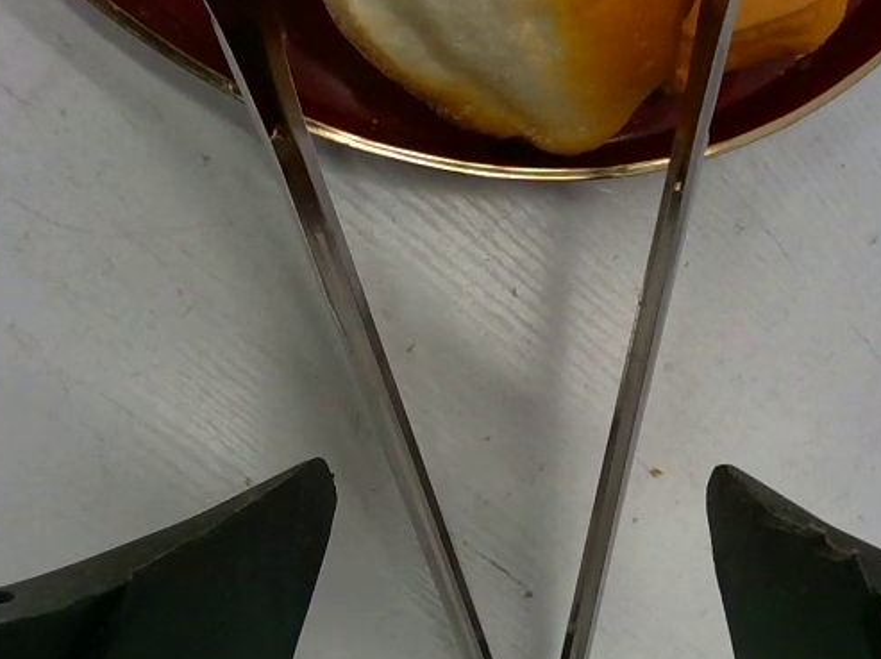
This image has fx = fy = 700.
Prompt: After turning this image 90 degrees to the left, is the dark red plate at pixel column 815, row 95 in the bottom or top half?
(1) bottom (2) top
Response: (2) top

Prompt: If the wrist turned the camera away from the dark red plate at pixel column 815, row 95, would it be turning right or left?
(1) left (2) right
Response: (1) left

